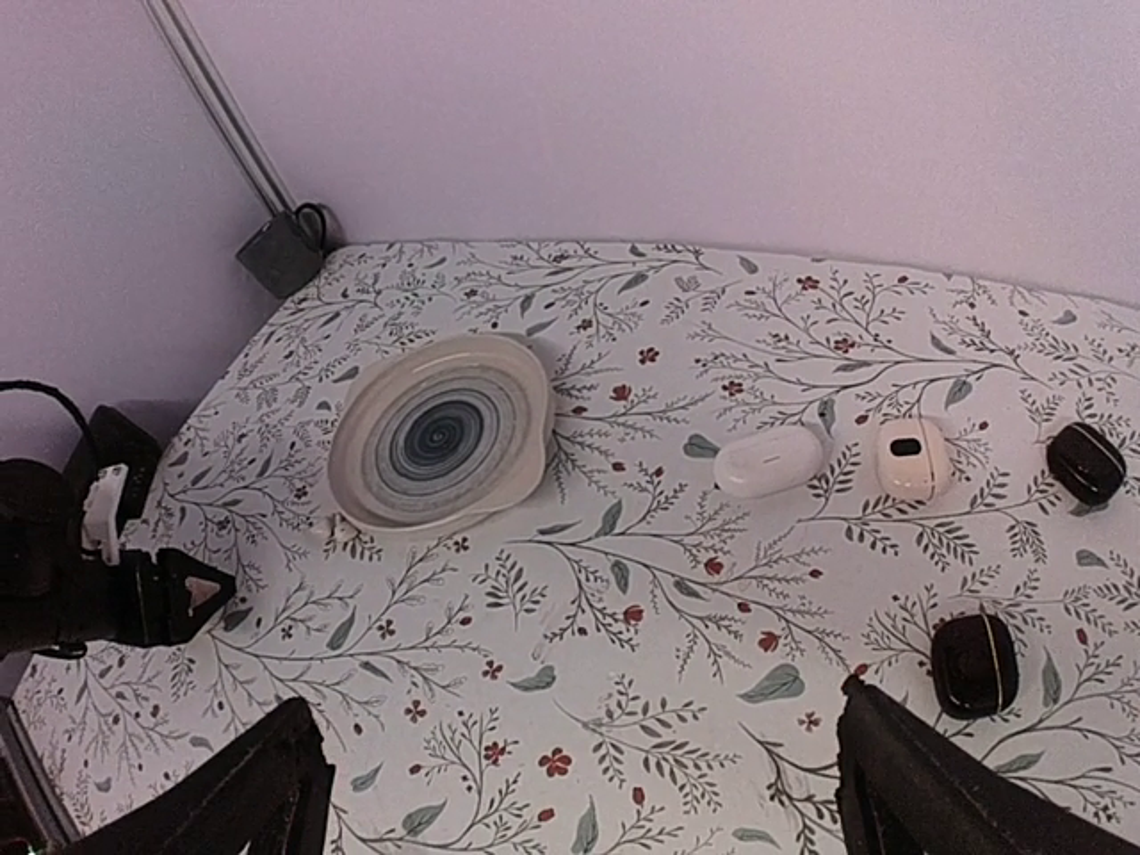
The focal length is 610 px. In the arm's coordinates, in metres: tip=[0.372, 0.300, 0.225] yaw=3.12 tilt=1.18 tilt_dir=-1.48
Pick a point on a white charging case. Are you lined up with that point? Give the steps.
White charging case: at (770, 462)
Going straight down, the gripper lands at: (704, 815)
Error right in the image: about 0.064 m
Error up in the image: about 0.184 m
Image right, in the arm's axes = (cos(yaw), sin(yaw)) = (cos(3.12), sin(3.12)) = (-1.000, 0.022)
Image up, in the arm's axes = (-sin(yaw), cos(yaw)) = (-0.022, -1.000)
Move = error right * image right + error up * image up = 0.064 * (-1.000, 0.022) + 0.184 * (-0.022, -1.000) = (-0.068, -0.183) m
New position = tip + move = (0.372, 0.300) + (-0.068, -0.183) = (0.304, 0.117) m
Length of the move = sqrt((-0.068)^2 + (-0.183)^2) = 0.195 m
Lined up (within 0.02 m)? 0.195 >= 0.02, so no
